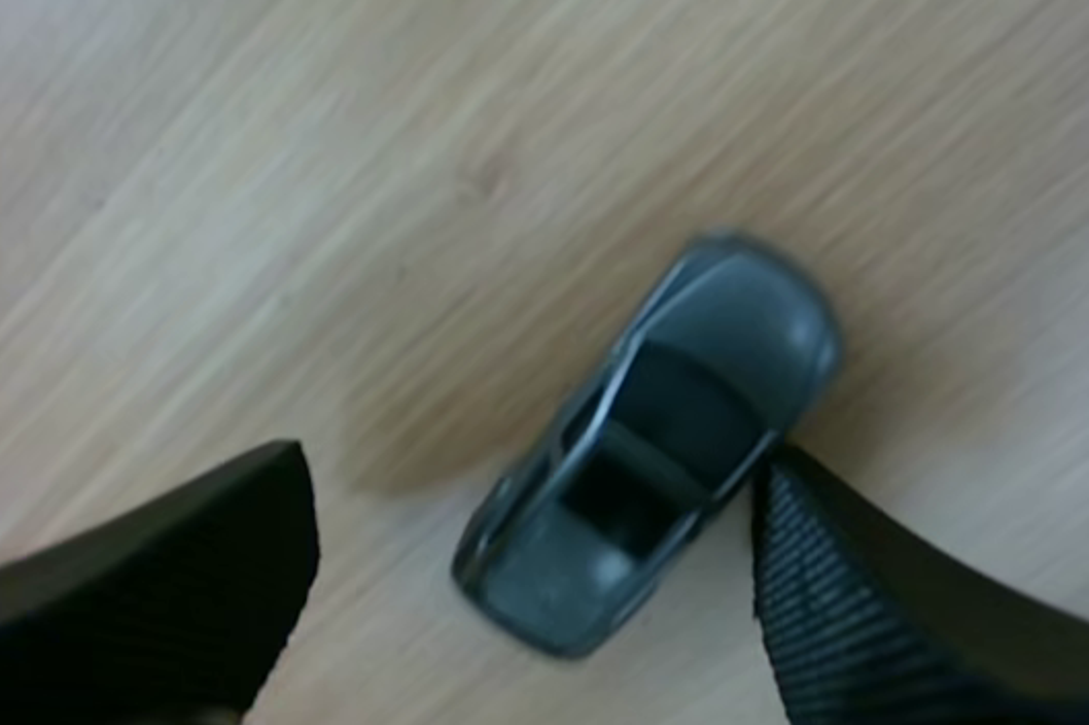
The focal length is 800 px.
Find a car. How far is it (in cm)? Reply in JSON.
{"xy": [731, 349], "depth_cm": 10.8}
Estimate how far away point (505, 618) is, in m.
0.112
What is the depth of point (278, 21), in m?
0.124
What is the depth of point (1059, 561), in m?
0.117
